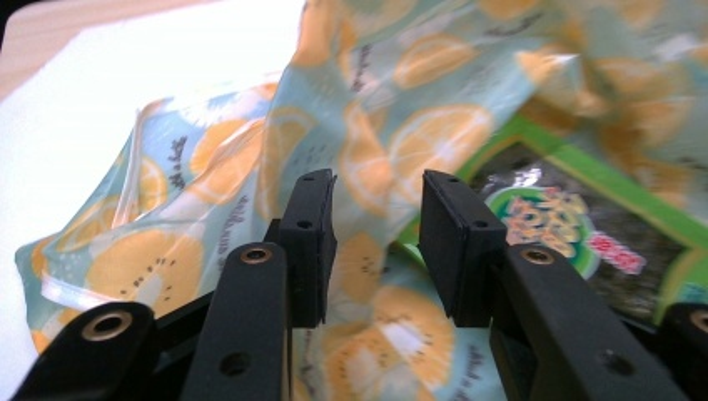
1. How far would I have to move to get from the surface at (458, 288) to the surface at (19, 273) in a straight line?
roughly 20.0 cm
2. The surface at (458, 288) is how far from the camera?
roughly 8.5 cm
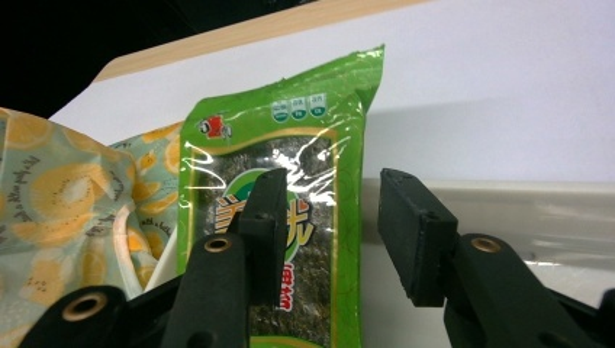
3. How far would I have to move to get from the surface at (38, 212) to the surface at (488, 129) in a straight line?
roughly 27.9 cm
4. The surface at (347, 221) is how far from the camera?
roughly 12.7 cm
